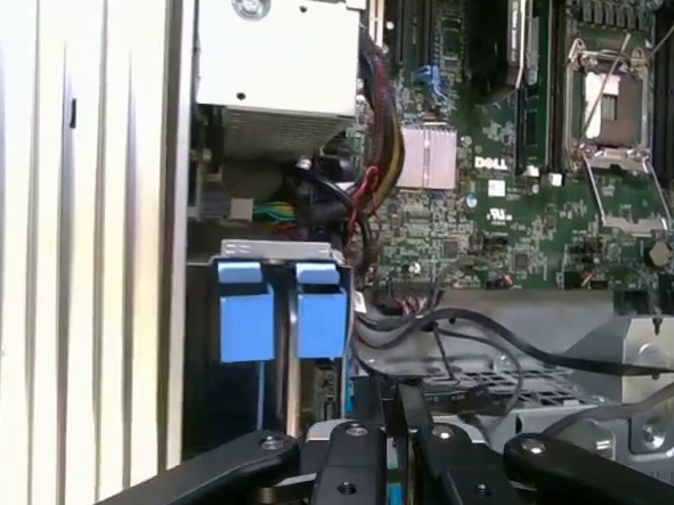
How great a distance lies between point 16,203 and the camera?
1.070 ft

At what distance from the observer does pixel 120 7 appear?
0.341m

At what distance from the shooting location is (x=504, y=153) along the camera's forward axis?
38.2 cm

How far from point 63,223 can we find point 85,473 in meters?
0.160

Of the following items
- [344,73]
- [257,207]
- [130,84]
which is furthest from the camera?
[130,84]

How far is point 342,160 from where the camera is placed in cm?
33.1

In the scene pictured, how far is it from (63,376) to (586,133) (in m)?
0.406

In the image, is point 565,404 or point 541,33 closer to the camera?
point 565,404

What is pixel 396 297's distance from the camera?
362 mm

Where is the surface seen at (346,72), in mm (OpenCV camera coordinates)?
(4, -71, 206)

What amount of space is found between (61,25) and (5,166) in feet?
0.316

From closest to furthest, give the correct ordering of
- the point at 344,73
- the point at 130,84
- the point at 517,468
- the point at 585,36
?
the point at 517,468 < the point at 344,73 < the point at 130,84 < the point at 585,36

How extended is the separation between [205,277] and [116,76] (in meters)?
0.204

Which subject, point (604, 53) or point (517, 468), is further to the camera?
point (604, 53)

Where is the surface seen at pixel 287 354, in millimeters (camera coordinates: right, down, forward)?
(-20, 42, 222)

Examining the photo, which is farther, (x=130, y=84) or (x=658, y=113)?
(x=658, y=113)

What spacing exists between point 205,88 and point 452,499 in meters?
0.160

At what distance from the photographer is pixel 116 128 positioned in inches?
13.49

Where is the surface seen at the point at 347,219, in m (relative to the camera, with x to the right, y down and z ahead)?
(0.006, -0.019, 0.305)

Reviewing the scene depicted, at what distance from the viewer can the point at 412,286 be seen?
365mm

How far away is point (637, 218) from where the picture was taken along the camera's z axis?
414 millimetres

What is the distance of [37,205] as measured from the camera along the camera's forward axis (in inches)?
12.97

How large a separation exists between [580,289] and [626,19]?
0.213 metres
